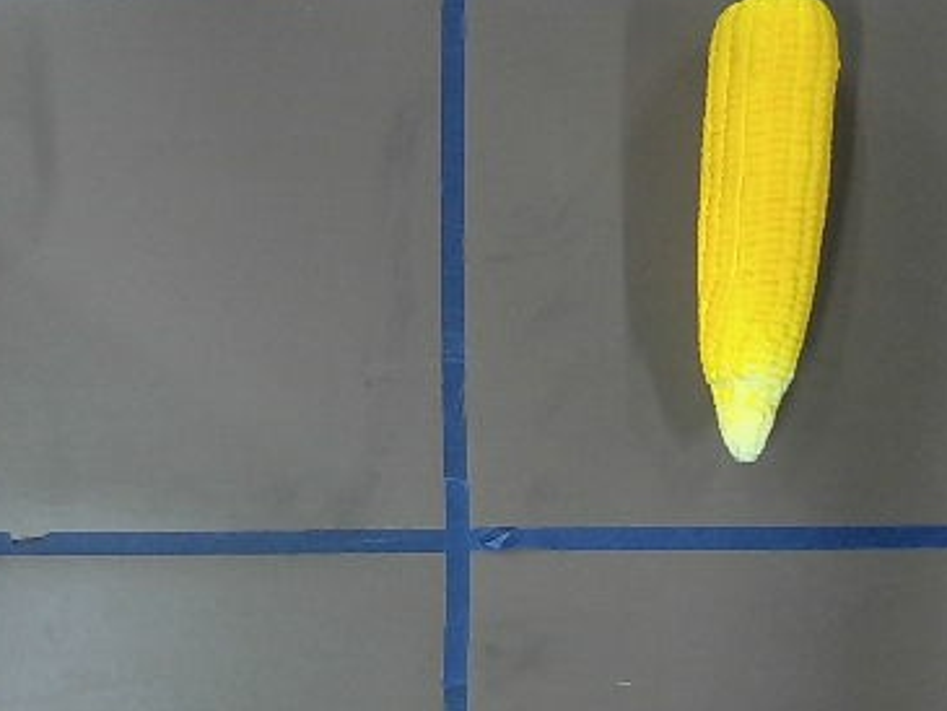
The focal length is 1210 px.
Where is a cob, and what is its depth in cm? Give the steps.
Position in the image: (771, 81)
Endpoints: (698, 215), (822, 224)
Span in pixels = sqrt((822 - 698)^2 + (224 - 215)^2) = 124 px
Real span: about 4.7 cm
Depth = focal length * real span / span in pixels = 1210 * 4.7 / 124 = 45.9 cm
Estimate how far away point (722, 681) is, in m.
0.517
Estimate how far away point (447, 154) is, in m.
0.506
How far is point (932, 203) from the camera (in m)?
0.507
